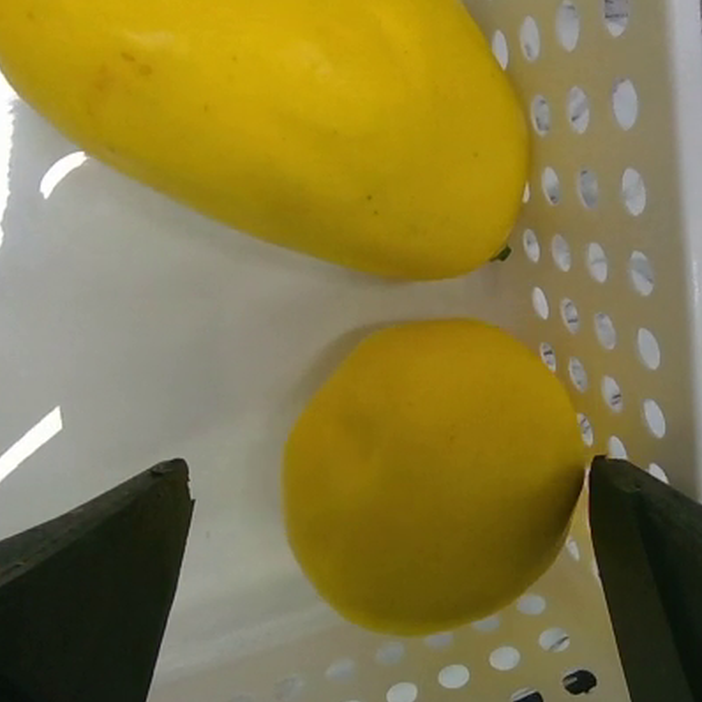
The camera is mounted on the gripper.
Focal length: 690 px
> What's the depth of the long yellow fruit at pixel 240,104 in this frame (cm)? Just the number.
12
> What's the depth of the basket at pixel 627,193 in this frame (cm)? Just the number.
13
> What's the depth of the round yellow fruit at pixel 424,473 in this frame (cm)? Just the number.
14
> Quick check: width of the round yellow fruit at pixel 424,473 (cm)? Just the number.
7
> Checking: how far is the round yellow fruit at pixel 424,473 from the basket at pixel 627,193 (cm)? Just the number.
7
